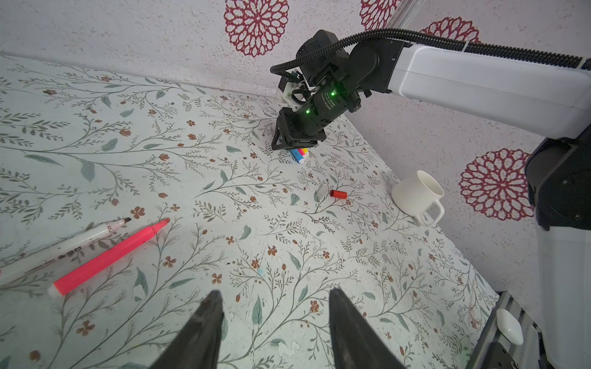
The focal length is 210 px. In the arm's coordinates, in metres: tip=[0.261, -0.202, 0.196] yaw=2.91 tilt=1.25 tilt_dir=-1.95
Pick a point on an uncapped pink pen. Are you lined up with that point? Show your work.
Uncapped pink pen: pixel (108, 255)
Spot straight below the gripper: (203, 354)
Offset right in the image ~ -0.122 m
Offset up in the image ~ 0.078 m
Image right, in the arm's axes = (cos(yaw), sin(yaw)) = (cos(2.91), sin(2.91)) = (-0.973, 0.230)
Image up, in the arm's axes = (-sin(yaw), cos(yaw)) = (-0.230, -0.973)
Move = offset right * image right + offset up * image up = -0.122 * (-0.973, 0.230) + 0.078 * (-0.230, -0.973) = (0.101, -0.104) m
Target = tip + move = (0.261, -0.202) + (0.101, -0.104) = (0.362, -0.306) m
Distance to move = sqrt(0.101**2 + (-0.104)**2) = 0.145 m
Lined up (within 0.02 m)? 0.145 >= 0.02, so no
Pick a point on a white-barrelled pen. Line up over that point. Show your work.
White-barrelled pen: pixel (64, 246)
Spot straight below the gripper: (203, 354)
Offset right in the image ~ -0.163 m
Offset up in the image ~ 0.079 m
Image right, in the arm's axes = (cos(yaw), sin(yaw)) = (cos(2.91), sin(2.91)) = (-0.973, 0.230)
Image up, in the arm's axes = (-sin(yaw), cos(yaw)) = (-0.230, -0.973)
Move = offset right * image right + offset up * image up = -0.163 * (-0.973, 0.230) + 0.079 * (-0.230, -0.973) = (0.140, -0.114) m
Target = tip + move = (0.261, -0.202) + (0.140, -0.114) = (0.401, -0.316) m
Distance to move = sqrt(0.140**2 + (-0.114)**2) = 0.181 m
Lined up before moving (within 0.02 m)? 0.181 >= 0.02, so no
